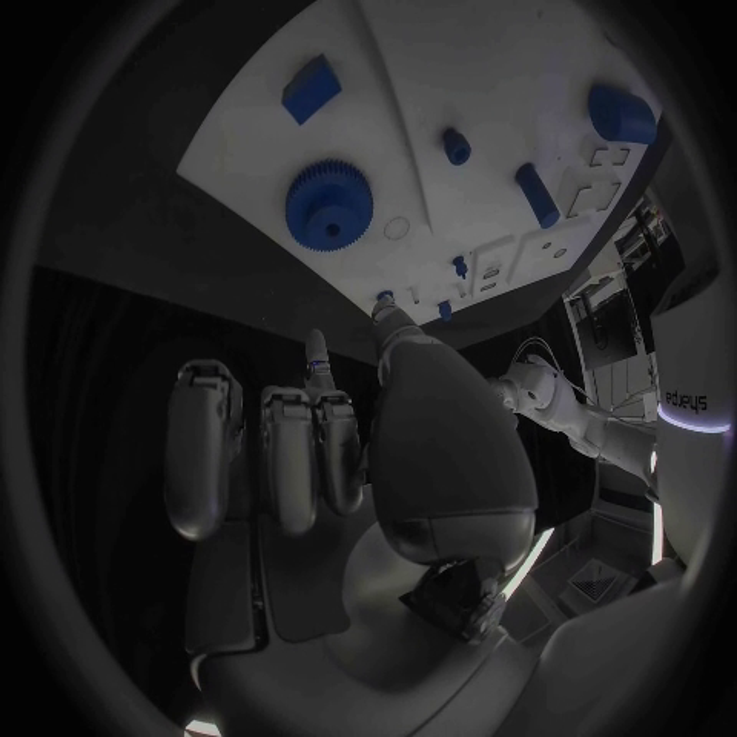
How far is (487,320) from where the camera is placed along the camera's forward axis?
46.4 centimetres

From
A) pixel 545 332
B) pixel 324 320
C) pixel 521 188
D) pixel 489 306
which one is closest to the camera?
pixel 521 188

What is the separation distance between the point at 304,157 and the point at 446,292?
0.254 metres

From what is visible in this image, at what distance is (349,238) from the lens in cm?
13.4

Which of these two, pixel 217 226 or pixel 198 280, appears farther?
pixel 198 280

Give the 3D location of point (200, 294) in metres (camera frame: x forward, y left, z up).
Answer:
(0.166, 0.165, 0.060)

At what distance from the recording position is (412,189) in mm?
126

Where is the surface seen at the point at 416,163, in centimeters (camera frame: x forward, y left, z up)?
(9.6, -3.1, 9.6)

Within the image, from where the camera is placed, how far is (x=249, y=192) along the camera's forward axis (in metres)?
0.100

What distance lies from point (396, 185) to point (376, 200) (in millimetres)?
17

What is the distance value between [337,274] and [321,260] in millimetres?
27

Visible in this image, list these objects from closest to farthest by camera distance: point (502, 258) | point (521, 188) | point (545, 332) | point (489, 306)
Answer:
point (521, 188) < point (502, 258) < point (489, 306) < point (545, 332)

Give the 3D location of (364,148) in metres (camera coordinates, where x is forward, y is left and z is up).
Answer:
(0.094, -0.001, 0.102)

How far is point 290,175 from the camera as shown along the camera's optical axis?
100 mm

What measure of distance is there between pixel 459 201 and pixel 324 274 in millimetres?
133

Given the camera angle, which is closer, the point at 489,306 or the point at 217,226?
the point at 217,226

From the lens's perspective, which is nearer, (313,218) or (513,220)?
(313,218)

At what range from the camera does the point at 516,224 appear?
0.166 m

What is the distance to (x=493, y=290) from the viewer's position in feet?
0.997

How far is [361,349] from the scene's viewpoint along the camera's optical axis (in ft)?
1.506

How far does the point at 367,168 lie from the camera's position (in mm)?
107

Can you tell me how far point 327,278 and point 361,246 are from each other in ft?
0.160

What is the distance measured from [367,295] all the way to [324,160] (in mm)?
160
